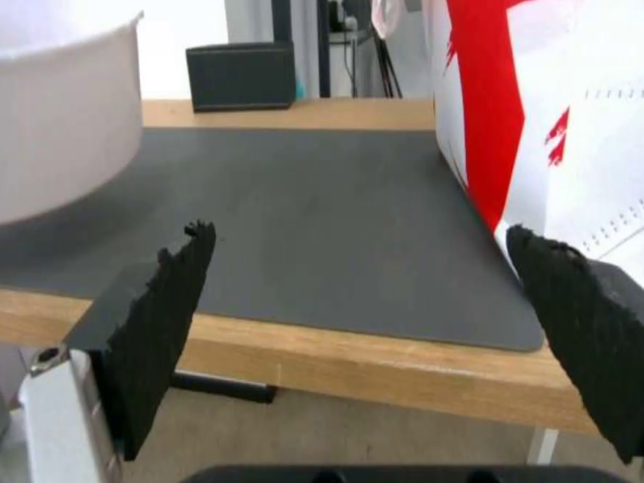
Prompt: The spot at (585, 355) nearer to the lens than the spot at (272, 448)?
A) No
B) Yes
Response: B)

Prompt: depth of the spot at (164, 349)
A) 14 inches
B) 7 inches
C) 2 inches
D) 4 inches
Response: D)

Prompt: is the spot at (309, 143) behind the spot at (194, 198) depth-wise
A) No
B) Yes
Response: B)

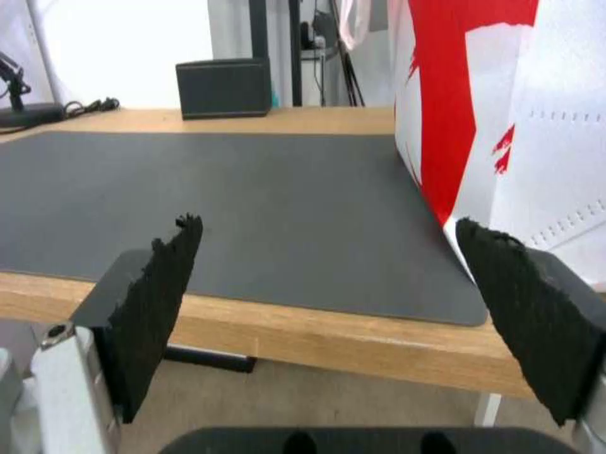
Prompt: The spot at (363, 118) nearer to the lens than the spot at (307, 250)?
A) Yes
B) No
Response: B)

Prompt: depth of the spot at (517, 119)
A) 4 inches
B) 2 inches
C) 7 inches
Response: C)

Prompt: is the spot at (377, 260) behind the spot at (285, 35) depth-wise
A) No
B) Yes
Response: A)

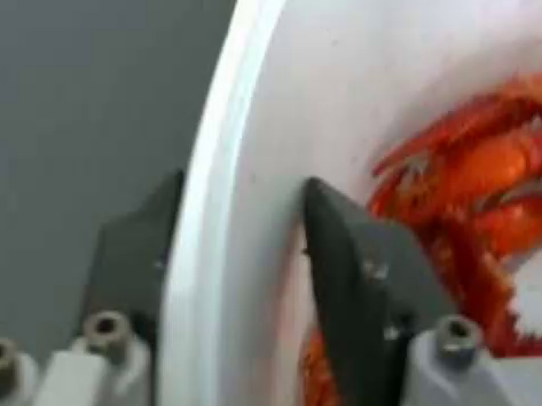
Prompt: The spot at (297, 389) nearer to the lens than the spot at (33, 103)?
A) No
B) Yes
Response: B)

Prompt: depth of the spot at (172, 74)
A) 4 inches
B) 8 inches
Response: B)

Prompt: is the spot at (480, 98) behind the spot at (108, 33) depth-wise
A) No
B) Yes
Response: A)

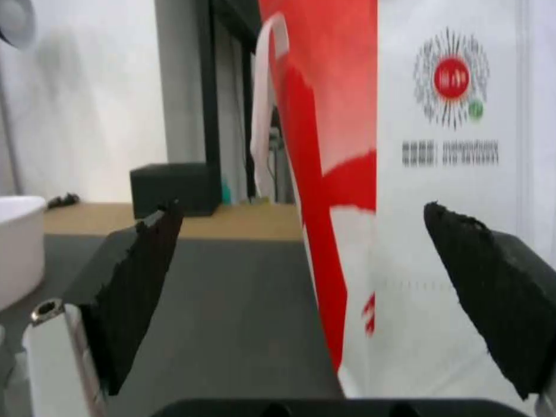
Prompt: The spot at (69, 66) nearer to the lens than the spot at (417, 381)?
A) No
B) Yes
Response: A)

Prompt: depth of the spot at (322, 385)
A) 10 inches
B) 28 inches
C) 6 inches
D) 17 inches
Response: A)

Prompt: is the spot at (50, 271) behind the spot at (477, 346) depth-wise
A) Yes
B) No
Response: A)

